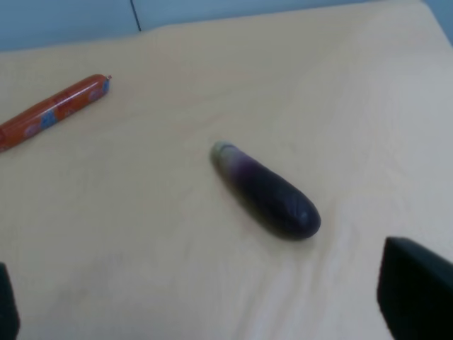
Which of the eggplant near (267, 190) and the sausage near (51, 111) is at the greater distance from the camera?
sausage
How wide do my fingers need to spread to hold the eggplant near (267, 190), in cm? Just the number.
4.5
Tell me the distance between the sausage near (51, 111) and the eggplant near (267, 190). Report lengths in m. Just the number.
0.289
